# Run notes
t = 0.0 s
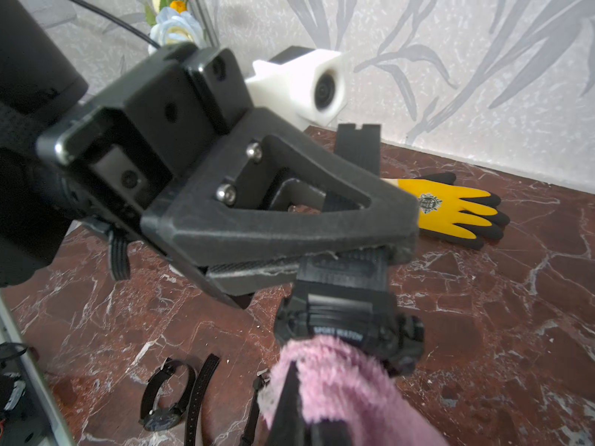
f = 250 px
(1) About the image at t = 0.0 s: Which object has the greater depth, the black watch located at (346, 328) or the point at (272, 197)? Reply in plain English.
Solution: When the black watch located at (346, 328) and the point at (272, 197) are compared by camera distance, the farther is the point at (272, 197).
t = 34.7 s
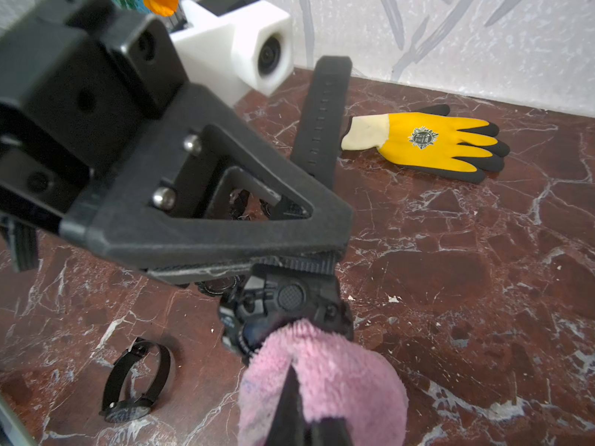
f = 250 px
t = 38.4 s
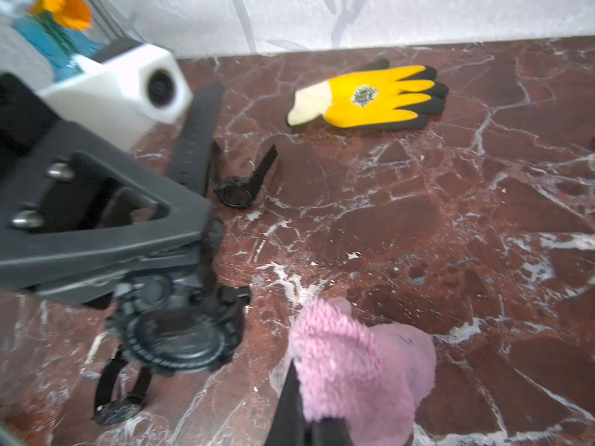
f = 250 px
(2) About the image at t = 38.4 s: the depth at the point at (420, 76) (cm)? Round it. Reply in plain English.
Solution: The point at (420, 76) has a depth from the camera of 38 cm.
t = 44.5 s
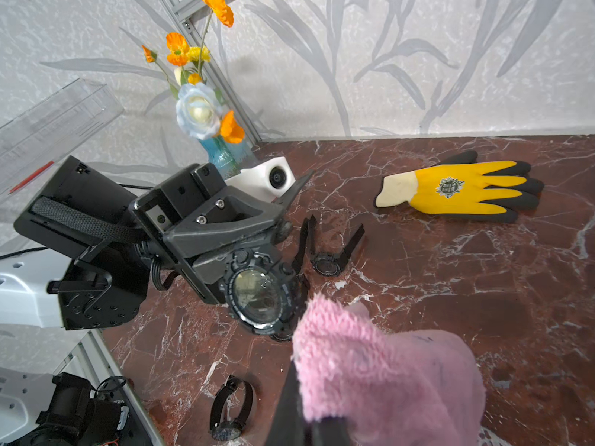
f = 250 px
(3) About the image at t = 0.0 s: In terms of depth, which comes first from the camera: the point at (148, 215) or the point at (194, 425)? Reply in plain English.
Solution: Checking the point at (148, 215) against the point at (194, 425), the one with less depth is the point at (148, 215).
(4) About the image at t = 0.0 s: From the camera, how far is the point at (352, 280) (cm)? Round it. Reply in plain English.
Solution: The point at (352, 280) sits 8 cm from the camera.
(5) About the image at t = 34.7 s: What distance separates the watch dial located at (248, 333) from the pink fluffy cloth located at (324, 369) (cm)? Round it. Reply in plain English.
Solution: Measured in 3D, the distance from the watch dial located at (248, 333) to the pink fluffy cloth located at (324, 369) is 3 cm.
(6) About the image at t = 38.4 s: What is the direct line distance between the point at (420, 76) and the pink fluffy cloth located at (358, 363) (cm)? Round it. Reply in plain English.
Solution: As the crow flies, the point at (420, 76) to the pink fluffy cloth located at (358, 363) is 43 cm.
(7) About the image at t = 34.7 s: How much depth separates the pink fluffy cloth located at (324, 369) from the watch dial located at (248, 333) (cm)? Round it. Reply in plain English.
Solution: Subtracting the depth of the pink fluffy cloth located at (324, 369) from that of the watch dial located at (248, 333) gives 2 cm.
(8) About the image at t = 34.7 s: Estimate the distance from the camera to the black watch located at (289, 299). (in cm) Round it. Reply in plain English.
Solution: Looking through the camera, the black watch located at (289, 299) is about 9 cm away.
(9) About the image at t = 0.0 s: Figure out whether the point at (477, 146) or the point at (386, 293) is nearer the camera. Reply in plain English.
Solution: Looking at the point at (386, 293) and the point at (477, 146), what sits nearer the lens is the point at (386, 293).
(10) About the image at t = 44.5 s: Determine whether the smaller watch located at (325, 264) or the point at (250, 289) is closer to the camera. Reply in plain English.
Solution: Out of the smaller watch located at (325, 264) and the point at (250, 289), closest to the camera is the point at (250, 289).
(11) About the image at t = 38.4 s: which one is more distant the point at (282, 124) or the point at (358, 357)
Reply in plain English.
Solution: Checking the point at (282, 124) against the point at (358, 357), the farther from the camera turns out to be the point at (282, 124).
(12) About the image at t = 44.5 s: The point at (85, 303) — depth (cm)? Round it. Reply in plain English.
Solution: By my estimate, the point at (85, 303) is 24 cm from the camera.
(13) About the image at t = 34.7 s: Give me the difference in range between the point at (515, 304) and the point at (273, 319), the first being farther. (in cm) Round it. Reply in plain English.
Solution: The distance from the camera to the point at (515, 304) exceeds that to the point at (273, 319) by 18 cm.
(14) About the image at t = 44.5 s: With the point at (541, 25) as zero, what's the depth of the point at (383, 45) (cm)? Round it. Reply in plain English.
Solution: The point at (383, 45) sits deeper in the scene than the point at (541, 25), by 14 cm.
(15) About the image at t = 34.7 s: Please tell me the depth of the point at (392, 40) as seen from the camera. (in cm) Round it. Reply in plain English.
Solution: By my estimate, the point at (392, 40) is 48 cm from the camera.
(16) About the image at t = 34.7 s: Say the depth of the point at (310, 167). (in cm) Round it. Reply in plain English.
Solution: In camera coordinates, the point at (310, 167) has a depth of 11 cm.
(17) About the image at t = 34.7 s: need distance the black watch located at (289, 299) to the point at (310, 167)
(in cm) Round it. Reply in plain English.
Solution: The distance of the black watch located at (289, 299) from the point at (310, 167) is about 5 cm.
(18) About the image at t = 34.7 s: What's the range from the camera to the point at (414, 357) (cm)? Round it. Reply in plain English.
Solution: The point at (414, 357) lies at roughly 26 cm from the camera.
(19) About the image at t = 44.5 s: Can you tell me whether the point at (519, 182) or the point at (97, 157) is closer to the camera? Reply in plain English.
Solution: From the camera's viewpoint, the closer of the point at (519, 182) and the point at (97, 157) is the point at (519, 182).
